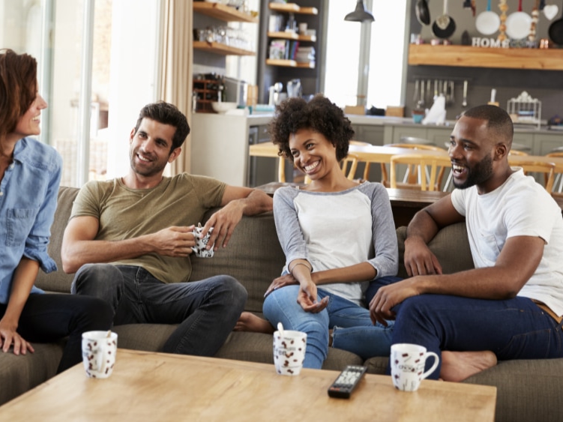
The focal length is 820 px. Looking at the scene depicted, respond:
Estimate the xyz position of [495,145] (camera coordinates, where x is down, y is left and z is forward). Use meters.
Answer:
(-0.19, -0.62, 2.39)

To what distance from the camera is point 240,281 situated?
278 cm

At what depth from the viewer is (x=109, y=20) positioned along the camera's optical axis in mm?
6610

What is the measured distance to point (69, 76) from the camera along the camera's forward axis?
17.9 feet

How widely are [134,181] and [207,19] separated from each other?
4822 mm

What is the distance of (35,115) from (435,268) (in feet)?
4.15

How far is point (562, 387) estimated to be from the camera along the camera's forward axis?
212 centimetres

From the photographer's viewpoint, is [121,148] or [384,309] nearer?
[384,309]

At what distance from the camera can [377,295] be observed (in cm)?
226

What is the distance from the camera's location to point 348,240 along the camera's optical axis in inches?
101

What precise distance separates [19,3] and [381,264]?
3253 mm

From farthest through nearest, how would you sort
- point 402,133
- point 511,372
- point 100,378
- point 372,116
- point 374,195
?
1. point 372,116
2. point 402,133
3. point 374,195
4. point 511,372
5. point 100,378

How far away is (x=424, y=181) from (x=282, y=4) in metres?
4.06

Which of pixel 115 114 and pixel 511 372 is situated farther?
pixel 115 114

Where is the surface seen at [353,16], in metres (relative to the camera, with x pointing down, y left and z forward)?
(-1.72, -0.63, 7.23)

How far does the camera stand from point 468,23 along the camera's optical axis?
30.4 ft

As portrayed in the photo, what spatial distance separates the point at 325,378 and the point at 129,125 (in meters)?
5.04

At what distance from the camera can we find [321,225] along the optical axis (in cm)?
257

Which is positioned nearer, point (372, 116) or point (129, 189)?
point (129, 189)

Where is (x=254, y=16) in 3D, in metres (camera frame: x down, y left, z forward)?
(-1.86, 0.26, 7.83)

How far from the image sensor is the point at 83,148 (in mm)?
5677

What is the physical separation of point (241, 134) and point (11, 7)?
2522mm

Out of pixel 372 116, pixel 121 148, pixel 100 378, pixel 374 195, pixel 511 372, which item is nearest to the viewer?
pixel 100 378
